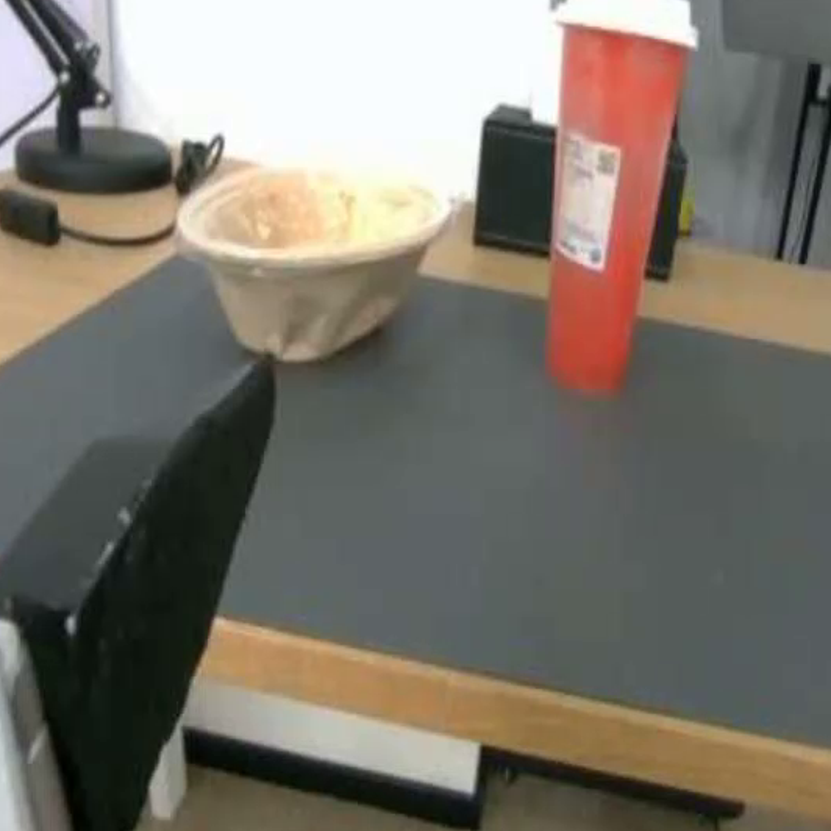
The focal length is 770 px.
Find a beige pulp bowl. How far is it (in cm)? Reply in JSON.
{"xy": [313, 255], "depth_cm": 42.5}
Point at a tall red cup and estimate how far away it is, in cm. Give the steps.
Position in the image: (630, 36)
Edges: (557, 148), (667, 152)
Span in pixels = √((667 - 557)² + (152 - 148)²) = 110 px
True span ≈ 6.6 cm
Depth = focal length · true span / span in pixels = 770 · 6.6 / 110 = 46.2 cm
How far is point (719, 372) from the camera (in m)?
0.567
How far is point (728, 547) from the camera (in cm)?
38.0
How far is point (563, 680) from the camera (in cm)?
29.3
